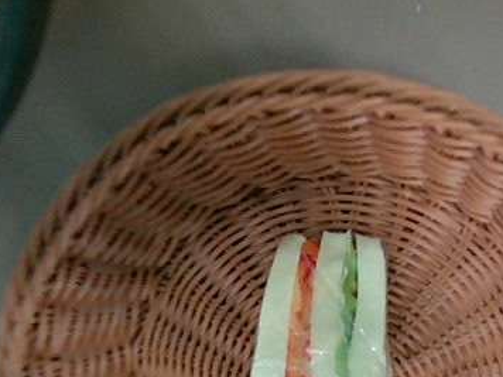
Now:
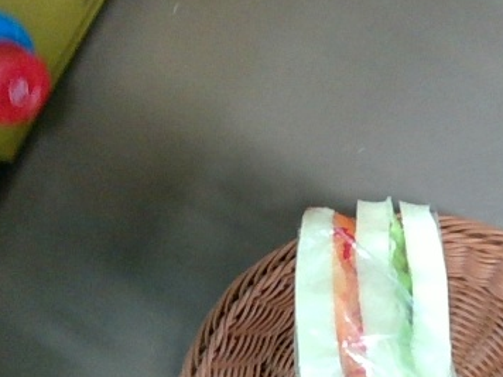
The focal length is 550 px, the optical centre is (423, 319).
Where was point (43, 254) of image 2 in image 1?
out of view
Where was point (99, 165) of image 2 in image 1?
out of view
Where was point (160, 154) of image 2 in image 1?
out of view
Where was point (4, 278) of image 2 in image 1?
out of view
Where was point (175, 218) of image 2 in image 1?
[131, 3]
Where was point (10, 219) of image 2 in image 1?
out of view
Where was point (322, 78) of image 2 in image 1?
out of view
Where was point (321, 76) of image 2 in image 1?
out of view
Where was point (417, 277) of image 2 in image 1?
moved
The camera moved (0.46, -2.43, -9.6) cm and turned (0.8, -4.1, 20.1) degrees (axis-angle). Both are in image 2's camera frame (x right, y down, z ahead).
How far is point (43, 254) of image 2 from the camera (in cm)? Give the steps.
Same point in image 1: out of view, so can't triangulate
Estimated depth ≈ 37.0 cm
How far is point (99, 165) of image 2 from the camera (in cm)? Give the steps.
Same point in image 1: out of view, so can't triangulate
Estimated depth ≈ 36.0 cm
